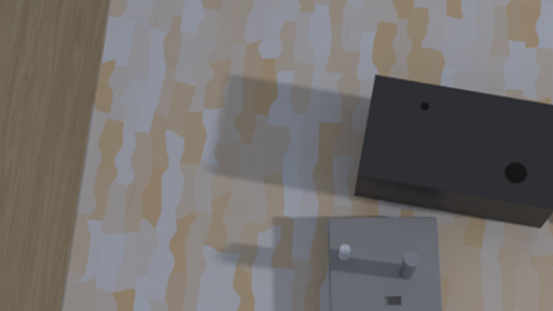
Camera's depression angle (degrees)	70 degrees
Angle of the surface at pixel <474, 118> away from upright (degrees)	90 degrees
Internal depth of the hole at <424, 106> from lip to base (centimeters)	1.2 centimetres
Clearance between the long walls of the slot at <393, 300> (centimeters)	0.7 centimetres
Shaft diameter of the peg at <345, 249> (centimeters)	0.7 centimetres
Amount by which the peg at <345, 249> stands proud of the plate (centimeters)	1.7 centimetres
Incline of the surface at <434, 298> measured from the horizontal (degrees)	0 degrees
